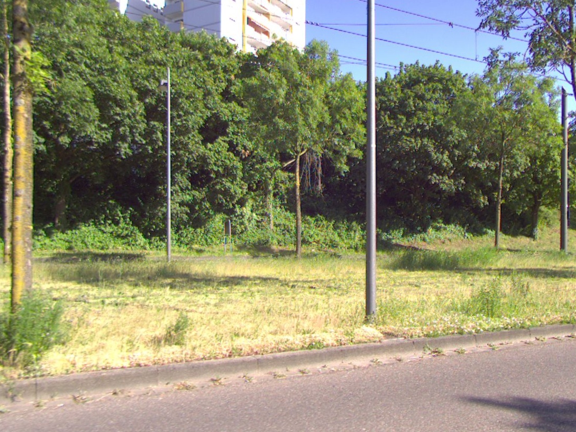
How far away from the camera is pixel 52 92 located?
19.6 meters

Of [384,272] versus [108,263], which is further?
[108,263]

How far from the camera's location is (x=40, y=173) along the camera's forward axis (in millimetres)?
29396

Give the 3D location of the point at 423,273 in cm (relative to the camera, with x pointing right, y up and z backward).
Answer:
(344, -140, -1322)

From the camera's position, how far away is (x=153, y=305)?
21.7ft

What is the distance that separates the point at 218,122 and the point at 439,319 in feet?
99.4

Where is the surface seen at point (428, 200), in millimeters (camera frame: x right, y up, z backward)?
(11898, 1290, -44207)

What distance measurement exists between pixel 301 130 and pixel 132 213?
45.7 ft

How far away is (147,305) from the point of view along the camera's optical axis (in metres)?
7.63

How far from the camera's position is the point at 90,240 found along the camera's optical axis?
84.8ft

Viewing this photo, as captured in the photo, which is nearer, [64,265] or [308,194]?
[64,265]

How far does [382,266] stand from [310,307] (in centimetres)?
842

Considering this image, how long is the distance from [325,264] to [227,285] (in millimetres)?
5969

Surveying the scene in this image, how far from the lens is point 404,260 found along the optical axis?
1757 cm

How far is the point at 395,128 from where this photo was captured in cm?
3262

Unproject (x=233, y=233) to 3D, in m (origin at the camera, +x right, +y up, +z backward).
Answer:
(-3.15, -1.00, -30.04)

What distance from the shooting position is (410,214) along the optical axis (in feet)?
133

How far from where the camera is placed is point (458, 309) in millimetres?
7146

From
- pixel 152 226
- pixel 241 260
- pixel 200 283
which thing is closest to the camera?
pixel 200 283

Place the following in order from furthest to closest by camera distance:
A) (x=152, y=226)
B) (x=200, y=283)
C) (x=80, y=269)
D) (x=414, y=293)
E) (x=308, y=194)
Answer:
(x=308, y=194), (x=152, y=226), (x=80, y=269), (x=200, y=283), (x=414, y=293)

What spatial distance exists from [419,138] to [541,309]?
25.9m

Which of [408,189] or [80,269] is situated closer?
[80,269]

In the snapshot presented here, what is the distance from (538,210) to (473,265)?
3706cm
